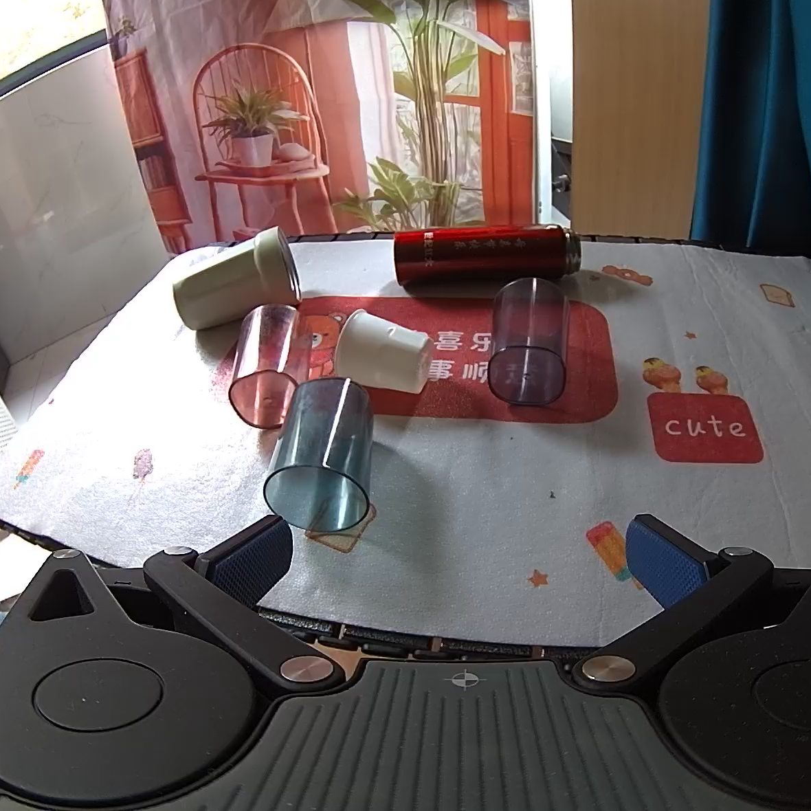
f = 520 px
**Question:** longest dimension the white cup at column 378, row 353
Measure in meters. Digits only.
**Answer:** 0.076

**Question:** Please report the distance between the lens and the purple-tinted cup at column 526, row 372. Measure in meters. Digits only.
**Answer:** 0.390

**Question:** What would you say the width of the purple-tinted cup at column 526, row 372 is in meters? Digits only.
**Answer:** 0.056

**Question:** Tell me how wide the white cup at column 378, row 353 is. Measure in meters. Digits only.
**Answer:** 0.054

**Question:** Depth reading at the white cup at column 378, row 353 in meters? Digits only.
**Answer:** 0.404

